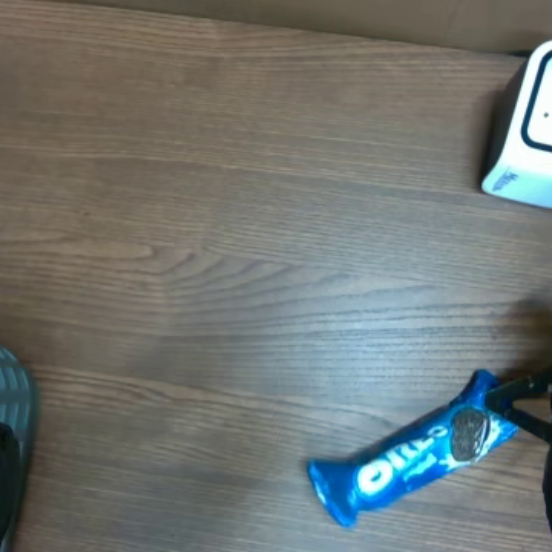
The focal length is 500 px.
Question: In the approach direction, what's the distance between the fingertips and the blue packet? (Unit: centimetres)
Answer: 24.4 centimetres

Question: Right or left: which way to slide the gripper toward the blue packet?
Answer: right

